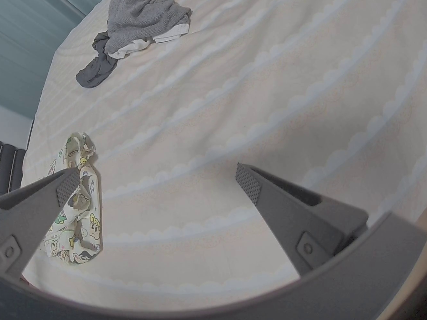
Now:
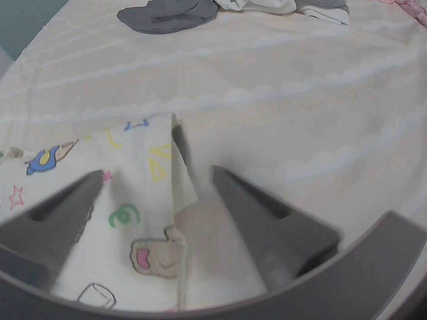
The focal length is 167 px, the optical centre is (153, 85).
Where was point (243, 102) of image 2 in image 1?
[116, 118]
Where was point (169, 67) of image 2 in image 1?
[96, 108]
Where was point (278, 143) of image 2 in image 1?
[124, 133]
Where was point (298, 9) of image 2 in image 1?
[152, 41]
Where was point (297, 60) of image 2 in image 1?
[141, 84]
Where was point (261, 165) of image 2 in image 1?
[118, 143]
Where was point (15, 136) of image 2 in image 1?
[49, 166]
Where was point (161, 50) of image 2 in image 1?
[94, 98]
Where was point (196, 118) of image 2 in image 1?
[102, 130]
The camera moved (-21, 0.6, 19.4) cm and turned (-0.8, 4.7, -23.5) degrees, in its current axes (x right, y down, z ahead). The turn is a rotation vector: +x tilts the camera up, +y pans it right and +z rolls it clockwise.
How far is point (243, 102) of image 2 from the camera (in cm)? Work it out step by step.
In image 1: (116, 118)
Lens distortion: too large to triangulate
Depth ≈ 14.5 cm
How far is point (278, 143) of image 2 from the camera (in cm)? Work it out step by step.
In image 1: (124, 133)
Lens distortion: too large to triangulate
Depth ≈ 11.1 cm
